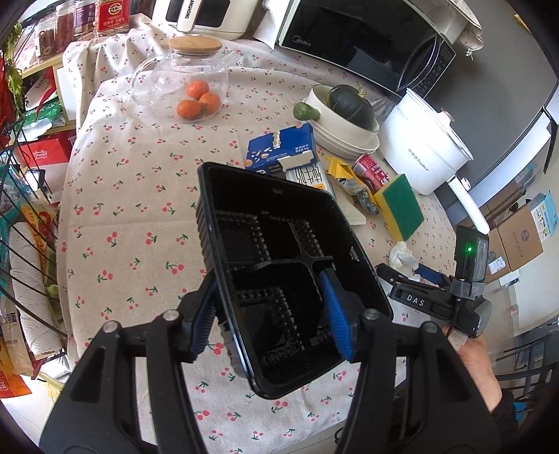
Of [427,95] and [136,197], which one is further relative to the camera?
[427,95]

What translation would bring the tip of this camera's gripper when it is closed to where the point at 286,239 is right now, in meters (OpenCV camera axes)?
(0.012, -0.021, 0.021)

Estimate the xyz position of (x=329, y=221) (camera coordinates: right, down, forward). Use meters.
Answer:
(0.047, 0.001, 0.167)

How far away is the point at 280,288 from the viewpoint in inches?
5.05

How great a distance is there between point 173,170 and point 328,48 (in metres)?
0.39

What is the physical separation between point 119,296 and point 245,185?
163 mm

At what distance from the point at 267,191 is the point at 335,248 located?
0.07 m

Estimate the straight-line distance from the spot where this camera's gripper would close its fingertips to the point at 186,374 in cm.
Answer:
13.2

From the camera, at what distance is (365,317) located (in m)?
0.07

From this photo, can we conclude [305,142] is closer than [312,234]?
No

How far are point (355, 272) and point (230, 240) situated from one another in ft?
0.30

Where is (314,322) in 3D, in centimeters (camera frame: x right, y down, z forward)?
(2.7, 6.3, 11.8)

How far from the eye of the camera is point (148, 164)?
0.789ft

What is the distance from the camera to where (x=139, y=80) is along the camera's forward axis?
0.983 feet

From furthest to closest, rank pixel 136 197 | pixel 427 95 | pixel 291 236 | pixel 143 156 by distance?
pixel 427 95 > pixel 143 156 > pixel 136 197 > pixel 291 236

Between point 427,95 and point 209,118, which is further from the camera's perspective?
point 427,95

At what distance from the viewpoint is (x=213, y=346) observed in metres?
0.17

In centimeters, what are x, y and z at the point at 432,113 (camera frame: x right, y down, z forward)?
(32.2, -21.1, 29.7)

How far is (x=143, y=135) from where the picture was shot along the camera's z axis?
0.851 feet

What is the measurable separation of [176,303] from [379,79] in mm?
606

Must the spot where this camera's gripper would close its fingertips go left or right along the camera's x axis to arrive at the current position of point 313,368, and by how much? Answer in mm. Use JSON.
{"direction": "right", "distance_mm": 22}

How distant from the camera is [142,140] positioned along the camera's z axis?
0.837 feet

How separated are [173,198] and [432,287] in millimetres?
317

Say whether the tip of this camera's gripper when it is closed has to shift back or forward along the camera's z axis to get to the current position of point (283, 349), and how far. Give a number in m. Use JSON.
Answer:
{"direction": "back", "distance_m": 0.027}

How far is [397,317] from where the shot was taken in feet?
0.79

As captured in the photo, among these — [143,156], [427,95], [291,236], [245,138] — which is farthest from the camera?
[427,95]

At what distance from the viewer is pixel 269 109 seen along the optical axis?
389 mm
